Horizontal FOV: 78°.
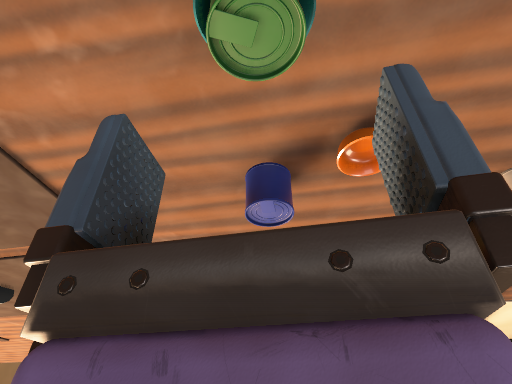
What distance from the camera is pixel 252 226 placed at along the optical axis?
44.3 cm

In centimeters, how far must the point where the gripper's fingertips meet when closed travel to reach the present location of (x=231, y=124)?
17.0

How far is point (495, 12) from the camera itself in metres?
0.215

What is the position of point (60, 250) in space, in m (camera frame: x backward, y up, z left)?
(-0.086, -0.016, 0.053)

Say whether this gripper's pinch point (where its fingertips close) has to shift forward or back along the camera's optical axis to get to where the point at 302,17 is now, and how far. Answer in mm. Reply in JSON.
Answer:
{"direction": "forward", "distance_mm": 26}

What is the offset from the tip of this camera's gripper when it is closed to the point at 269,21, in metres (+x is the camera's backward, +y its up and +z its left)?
(-0.030, 0.061, -0.007)

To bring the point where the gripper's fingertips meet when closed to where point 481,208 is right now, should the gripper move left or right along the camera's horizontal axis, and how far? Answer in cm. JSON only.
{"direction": "right", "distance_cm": 4.9}

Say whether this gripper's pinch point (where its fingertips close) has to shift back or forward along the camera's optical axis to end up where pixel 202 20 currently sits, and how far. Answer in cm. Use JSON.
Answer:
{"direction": "forward", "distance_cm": 5.7}

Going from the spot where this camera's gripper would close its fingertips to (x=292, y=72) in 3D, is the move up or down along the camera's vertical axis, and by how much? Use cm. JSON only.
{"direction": "up", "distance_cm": 6.9}

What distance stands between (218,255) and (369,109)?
25.4cm

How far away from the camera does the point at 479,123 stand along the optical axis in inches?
11.60

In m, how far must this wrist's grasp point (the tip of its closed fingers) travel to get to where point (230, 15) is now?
0.067

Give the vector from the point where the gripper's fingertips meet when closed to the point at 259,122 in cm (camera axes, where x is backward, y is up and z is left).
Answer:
(-16.2, 3.9, -0.3)

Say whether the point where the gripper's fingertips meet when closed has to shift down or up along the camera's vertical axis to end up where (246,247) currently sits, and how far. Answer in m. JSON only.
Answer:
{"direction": "down", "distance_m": 0.038}

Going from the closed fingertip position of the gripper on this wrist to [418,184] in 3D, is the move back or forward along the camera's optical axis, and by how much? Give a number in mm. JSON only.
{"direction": "back", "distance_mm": 43}

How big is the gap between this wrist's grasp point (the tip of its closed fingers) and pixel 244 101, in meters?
0.153

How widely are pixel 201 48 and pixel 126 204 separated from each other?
6.47 inches

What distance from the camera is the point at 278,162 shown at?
13.22 inches

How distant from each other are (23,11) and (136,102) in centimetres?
9.2

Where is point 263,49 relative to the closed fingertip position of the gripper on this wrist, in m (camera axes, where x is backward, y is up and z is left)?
(-0.042, 0.052, -0.004)
